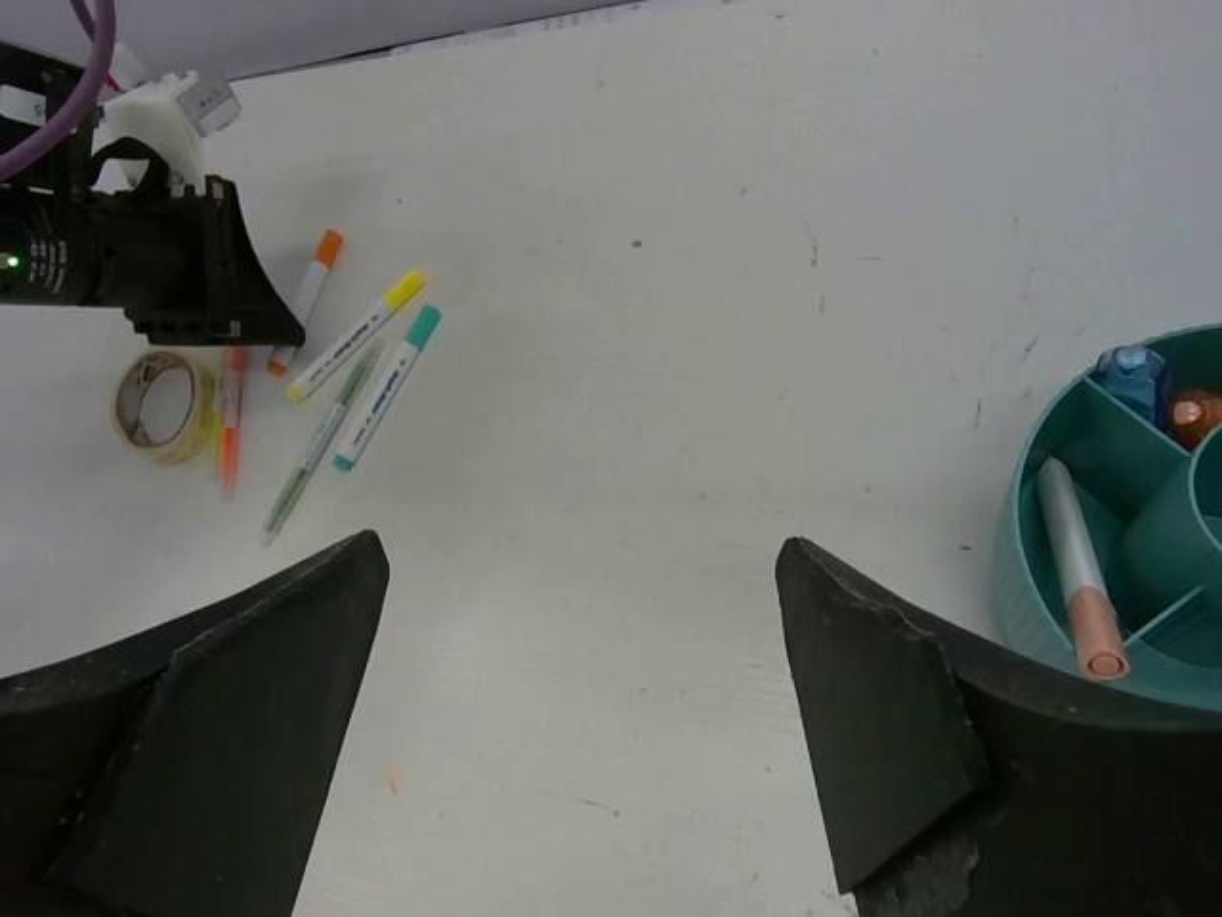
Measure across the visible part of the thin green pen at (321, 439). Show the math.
Actual size ~ 15.2 cm
Edges: (263, 541), (379, 339)
Size in the image = sqrt((379 - 263)**2 + (541 - 339)**2) = 233 px
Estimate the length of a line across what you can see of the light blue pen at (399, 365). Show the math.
Actual size ~ 12.2 cm
Edges: (340, 469), (433, 308)
Size in the image = sqrt((433 - 340)**2 + (469 - 308)**2) = 186 px
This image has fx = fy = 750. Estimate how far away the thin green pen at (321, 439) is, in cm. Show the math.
Depth = focal length * actual size / size in the image = 750 * 15.2 / 233 = 48.9 cm
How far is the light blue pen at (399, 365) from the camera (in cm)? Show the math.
Depth = focal length * actual size / size in the image = 750 * 12.2 / 186 = 49.2 cm
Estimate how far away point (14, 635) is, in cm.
50.9
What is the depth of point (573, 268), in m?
0.484
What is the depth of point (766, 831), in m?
0.320
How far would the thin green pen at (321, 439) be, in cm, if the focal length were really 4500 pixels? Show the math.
Depth = focal length * actual size / size in the image = 4500 * 15.2 / 233 = 293.6 cm
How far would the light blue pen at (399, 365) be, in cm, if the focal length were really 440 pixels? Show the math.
Depth = focal length * actual size / size in the image = 440 * 12.2 / 186 = 28.9 cm
